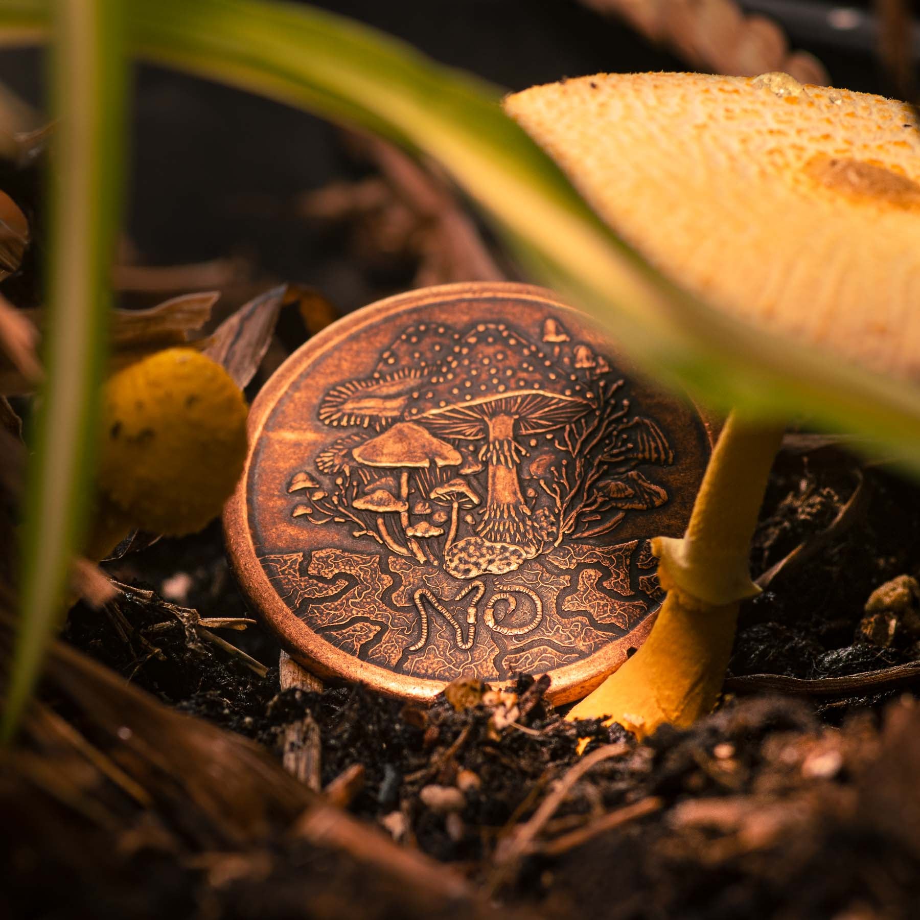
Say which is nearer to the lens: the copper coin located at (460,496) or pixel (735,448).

pixel (735,448)

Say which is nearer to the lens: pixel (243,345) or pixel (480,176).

pixel (480,176)

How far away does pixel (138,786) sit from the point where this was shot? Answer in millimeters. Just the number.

68

